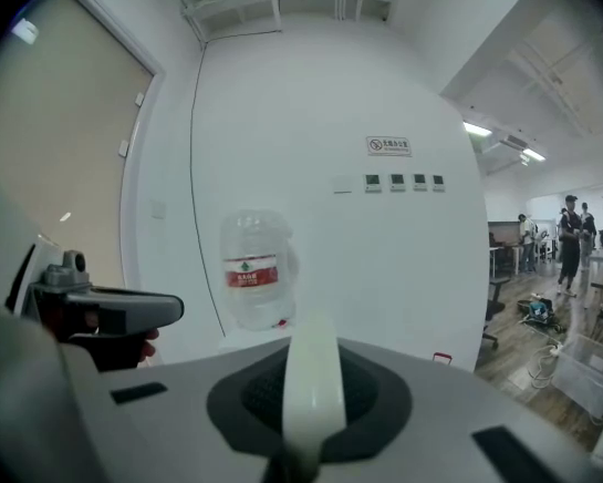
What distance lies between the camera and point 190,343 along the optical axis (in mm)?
794

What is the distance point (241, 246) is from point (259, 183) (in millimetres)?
400

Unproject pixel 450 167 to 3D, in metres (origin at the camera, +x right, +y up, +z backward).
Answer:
(0.862, 0.453, -0.728)

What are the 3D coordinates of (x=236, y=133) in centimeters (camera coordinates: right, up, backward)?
(-36.8, 60.8, -82.9)

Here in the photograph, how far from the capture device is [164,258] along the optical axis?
2.716 ft

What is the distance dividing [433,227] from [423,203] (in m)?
0.139

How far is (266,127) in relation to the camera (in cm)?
81.6

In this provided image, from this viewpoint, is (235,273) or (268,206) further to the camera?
(268,206)

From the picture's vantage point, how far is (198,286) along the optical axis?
80.2 cm

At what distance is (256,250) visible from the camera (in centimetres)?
55.0

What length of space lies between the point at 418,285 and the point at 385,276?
20.3 centimetres

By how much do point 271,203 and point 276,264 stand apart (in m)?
0.347

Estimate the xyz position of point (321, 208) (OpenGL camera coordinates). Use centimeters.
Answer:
(9.3, 15.5, -77.8)

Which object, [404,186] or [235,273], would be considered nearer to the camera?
[235,273]

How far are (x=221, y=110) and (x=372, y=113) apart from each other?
89.0 cm

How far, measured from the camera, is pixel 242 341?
528 millimetres

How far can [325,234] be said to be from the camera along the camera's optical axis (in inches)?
30.37

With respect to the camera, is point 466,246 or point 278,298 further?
point 466,246

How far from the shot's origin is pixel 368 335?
73.4 centimetres

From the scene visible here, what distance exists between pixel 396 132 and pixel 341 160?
386 millimetres

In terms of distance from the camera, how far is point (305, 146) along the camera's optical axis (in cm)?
79.5
